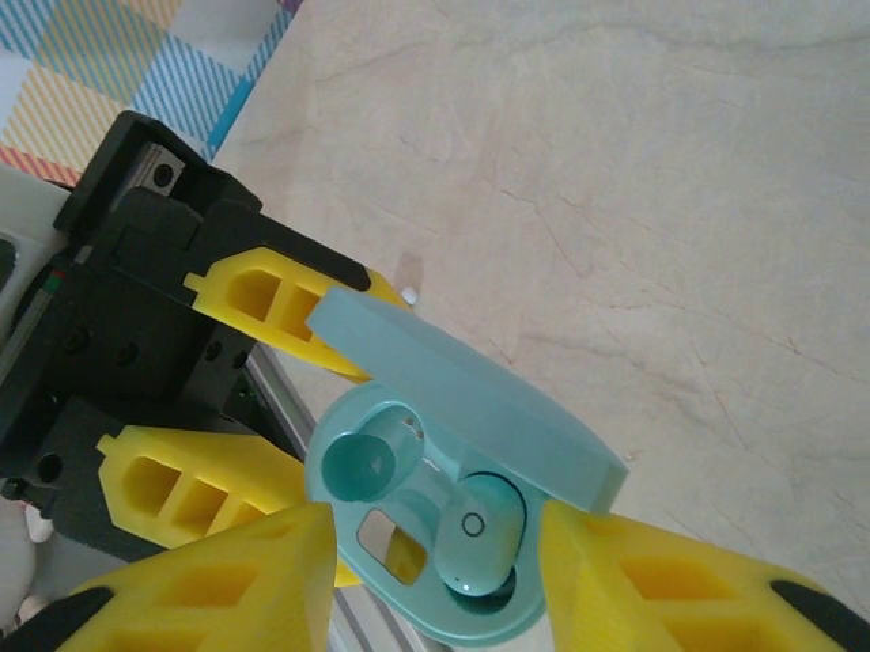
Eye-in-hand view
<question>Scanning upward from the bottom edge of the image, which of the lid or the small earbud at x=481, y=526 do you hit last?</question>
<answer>the lid</answer>
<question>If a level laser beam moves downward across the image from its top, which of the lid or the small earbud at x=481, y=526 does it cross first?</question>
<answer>the lid</answer>
